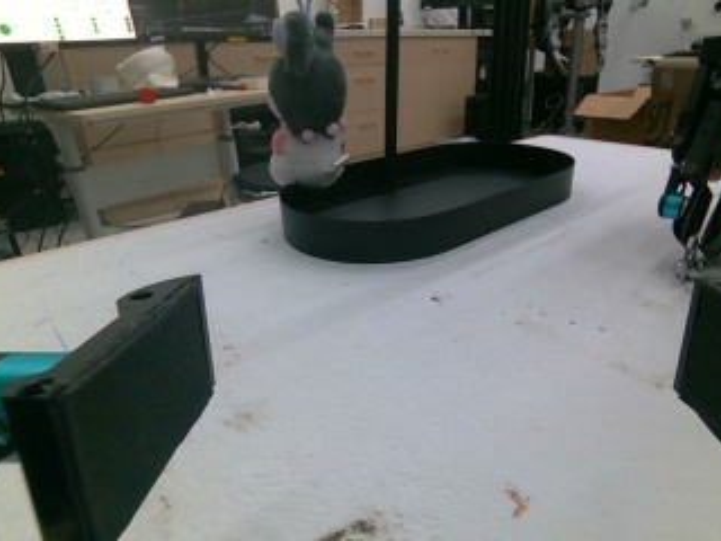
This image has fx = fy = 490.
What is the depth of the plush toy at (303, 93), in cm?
35.5
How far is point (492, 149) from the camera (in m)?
0.539
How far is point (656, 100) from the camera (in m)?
2.145
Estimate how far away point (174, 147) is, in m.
2.031
